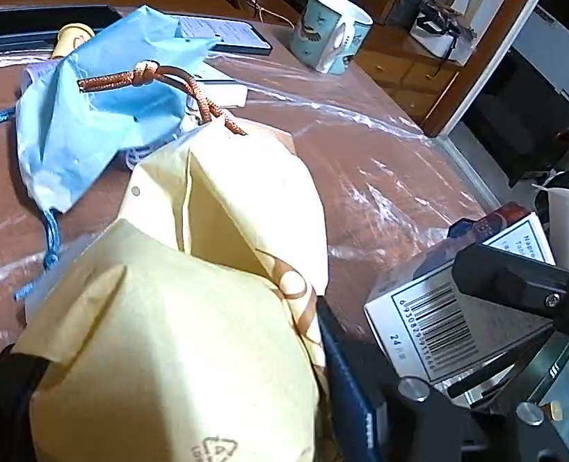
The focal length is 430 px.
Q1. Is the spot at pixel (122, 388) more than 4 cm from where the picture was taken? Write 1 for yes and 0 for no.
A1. 1

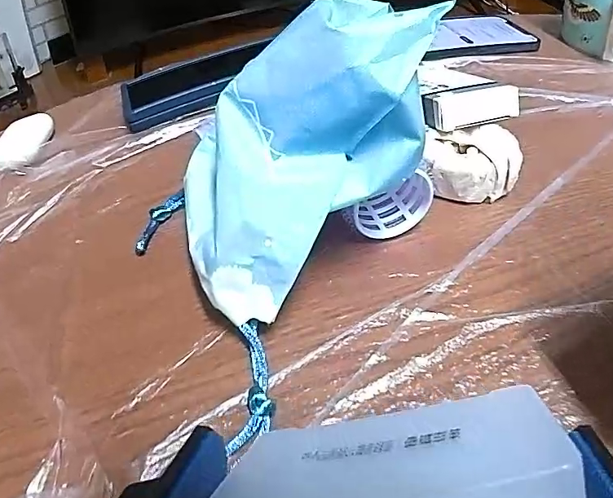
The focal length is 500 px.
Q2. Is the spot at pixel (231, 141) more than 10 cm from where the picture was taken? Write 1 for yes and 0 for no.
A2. 1

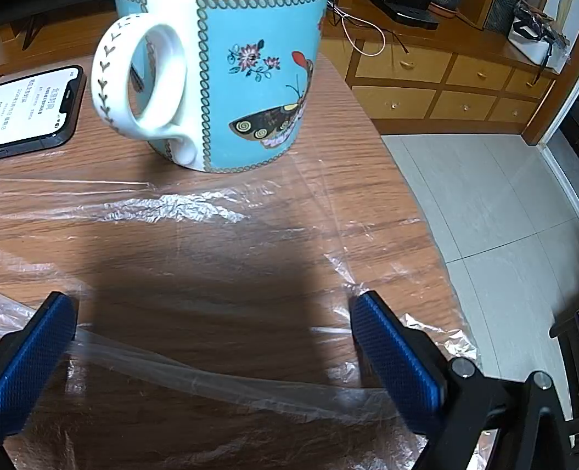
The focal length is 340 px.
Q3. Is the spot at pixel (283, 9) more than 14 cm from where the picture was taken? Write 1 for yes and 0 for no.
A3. 0

